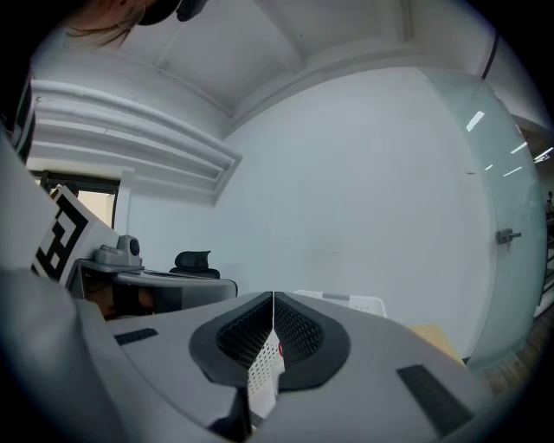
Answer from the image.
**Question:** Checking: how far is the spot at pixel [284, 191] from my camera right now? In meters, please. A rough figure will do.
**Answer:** 1.01 m

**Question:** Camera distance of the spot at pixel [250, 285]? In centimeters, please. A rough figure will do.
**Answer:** 114 cm

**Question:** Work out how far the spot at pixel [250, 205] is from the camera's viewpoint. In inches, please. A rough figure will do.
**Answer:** 47 in

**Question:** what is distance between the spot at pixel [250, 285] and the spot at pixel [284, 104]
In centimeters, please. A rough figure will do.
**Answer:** 182 cm

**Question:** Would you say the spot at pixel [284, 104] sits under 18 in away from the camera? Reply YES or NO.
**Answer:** NO

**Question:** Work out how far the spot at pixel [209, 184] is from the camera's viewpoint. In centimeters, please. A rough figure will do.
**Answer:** 148 cm

